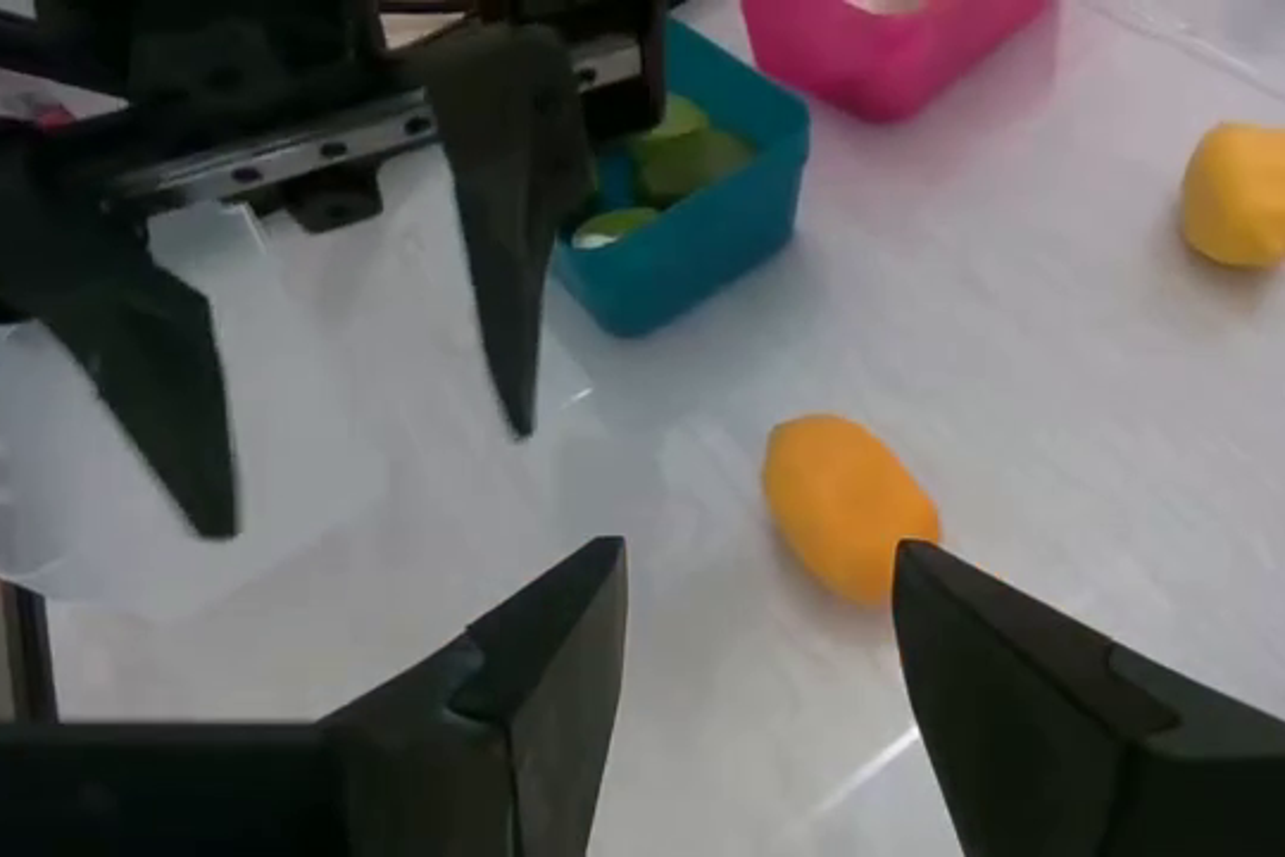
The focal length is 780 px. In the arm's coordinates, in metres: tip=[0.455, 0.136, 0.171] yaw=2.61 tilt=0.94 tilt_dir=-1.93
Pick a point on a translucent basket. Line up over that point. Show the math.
Translucent basket: pixel (36, 486)
Spot straight below the gripper: (845, 762)
Gap right in the image: about -0.323 m
Gap up in the image: about 0.108 m
Image right, in the arm's axes = (cos(yaw), sin(yaw)) = (cos(2.61), sin(2.61)) = (-0.862, 0.507)
Image up, in the arm's axes = (-sin(yaw), cos(yaw)) = (-0.507, -0.862)
Move = gap right * image right + gap up * image up = -0.323 * (-0.862, 0.507) + 0.108 * (-0.507, -0.862) = (0.224, -0.257) m
New position = tip + move = (0.455, 0.136) + (0.224, -0.257) = (0.679, -0.121) m
Length of the move = sqrt(0.224^2 + (-0.257)^2) = 0.341 m
Lined up to begin with (within 0.02 m)? 0.341 >= 0.02, so no
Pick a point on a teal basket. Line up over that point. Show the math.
Teal basket: pixel (726, 203)
Spot straight below the gripper: (845, 762)
Gap right in the image: about -0.026 m
Gap up in the image: about 0.212 m
Image right, in the arm's axes = (cos(yaw), sin(yaw)) = (cos(2.61), sin(2.61)) = (-0.862, 0.507)
Image up, in the arm's axes = (-sin(yaw), cos(yaw)) = (-0.507, -0.862)
Move = gap right * image right + gap up * image up = -0.026 * (-0.862, 0.507) + 0.212 * (-0.507, -0.862) = (-0.085, -0.196) m
New position = tip + move = (0.455, 0.136) + (-0.085, -0.196) = (0.370, -0.060) m
Length of the move = sqrt((-0.085)^2 + (-0.196)^2) = 0.214 m
Lined up to begin with (within 0.02 m)? 0.214 >= 0.02, so no
